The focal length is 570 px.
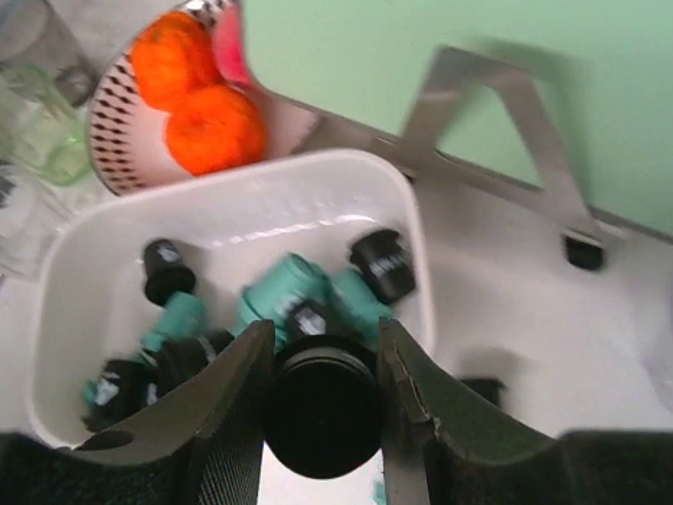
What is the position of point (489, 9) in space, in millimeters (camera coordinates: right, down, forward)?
(71, -113, 267)

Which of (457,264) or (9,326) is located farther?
(9,326)

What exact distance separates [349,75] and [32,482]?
1.102ft

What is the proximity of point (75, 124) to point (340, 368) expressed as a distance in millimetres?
418

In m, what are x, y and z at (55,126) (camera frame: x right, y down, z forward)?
(-0.219, -0.098, 0.438)

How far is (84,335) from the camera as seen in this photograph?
38.3 cm

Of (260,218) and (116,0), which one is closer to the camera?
(260,218)

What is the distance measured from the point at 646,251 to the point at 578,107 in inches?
4.59

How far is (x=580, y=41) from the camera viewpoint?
252 mm

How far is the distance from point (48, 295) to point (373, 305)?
0.209m

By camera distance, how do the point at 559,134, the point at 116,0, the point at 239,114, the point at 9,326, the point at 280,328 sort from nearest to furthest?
the point at 559,134 → the point at 280,328 → the point at 239,114 → the point at 9,326 → the point at 116,0

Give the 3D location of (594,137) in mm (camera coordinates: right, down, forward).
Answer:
(124, -55, 276)

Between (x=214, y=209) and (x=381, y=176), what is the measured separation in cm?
11.8

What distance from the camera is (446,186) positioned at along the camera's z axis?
1.269 feet

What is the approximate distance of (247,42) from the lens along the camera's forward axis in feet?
1.241

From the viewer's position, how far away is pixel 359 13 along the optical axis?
313 millimetres

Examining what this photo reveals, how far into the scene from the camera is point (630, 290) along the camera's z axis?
33.0 centimetres

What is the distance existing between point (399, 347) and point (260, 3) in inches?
11.62

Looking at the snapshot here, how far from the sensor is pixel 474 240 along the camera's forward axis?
36.6 cm

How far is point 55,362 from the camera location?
353mm

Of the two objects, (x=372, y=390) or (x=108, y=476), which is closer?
(x=108, y=476)

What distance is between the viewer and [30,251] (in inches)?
18.06

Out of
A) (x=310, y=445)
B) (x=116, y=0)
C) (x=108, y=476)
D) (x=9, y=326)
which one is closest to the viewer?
(x=108, y=476)
